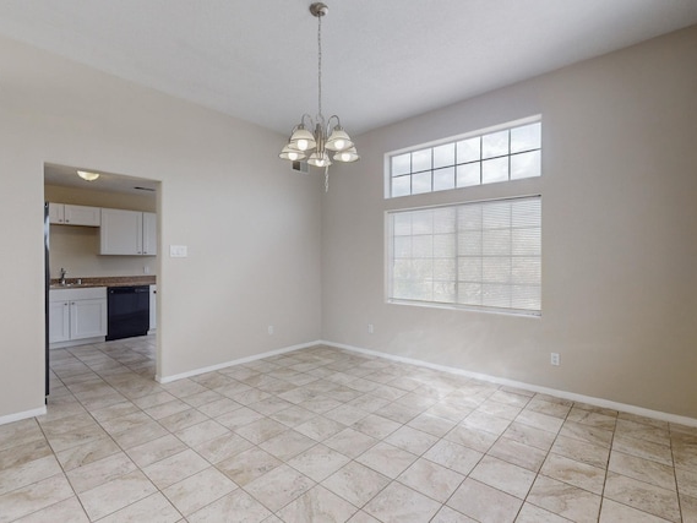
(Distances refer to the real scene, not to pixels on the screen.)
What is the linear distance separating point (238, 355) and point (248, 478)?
2548 millimetres

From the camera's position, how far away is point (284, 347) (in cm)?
513

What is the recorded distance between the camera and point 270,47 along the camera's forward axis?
9.79 feet

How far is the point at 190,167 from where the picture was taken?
4.07 metres

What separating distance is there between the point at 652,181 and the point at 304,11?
312 centimetres

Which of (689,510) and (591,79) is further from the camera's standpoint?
(591,79)

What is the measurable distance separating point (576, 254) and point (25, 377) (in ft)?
16.6

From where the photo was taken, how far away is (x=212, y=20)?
2654 millimetres

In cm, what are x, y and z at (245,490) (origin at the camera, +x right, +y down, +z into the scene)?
(-60, 134, 204)

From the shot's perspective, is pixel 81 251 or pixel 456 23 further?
pixel 81 251

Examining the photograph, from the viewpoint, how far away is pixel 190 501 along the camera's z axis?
1947mm

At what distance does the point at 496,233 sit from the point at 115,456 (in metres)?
3.90

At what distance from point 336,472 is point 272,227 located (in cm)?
344

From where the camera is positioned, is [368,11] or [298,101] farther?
[298,101]

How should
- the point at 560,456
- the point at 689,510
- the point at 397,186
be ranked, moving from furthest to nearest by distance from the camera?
the point at 397,186, the point at 560,456, the point at 689,510

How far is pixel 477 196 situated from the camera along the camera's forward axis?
12.8 ft

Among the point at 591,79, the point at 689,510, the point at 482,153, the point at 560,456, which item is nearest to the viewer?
the point at 689,510

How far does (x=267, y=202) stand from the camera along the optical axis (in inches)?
192

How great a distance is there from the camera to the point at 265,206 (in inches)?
191

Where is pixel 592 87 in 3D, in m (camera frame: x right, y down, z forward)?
(2.23, -1.59, 3.20)

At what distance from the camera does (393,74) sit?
3419mm

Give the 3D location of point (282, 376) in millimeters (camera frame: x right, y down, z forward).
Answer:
(-771, 1340, 4053)

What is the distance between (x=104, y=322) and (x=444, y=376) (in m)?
5.35
